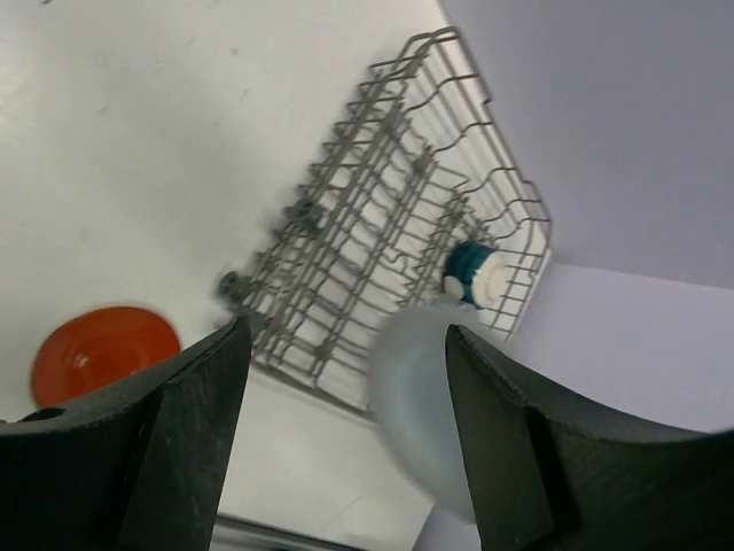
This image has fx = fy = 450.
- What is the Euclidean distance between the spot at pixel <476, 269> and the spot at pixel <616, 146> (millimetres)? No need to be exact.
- Somewhere around 275 millimeters.
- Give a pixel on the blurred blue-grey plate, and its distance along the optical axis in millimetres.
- <419, 396>, 289 millimeters
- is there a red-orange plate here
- yep
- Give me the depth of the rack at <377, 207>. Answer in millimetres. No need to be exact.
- Looks like 598 millimeters.
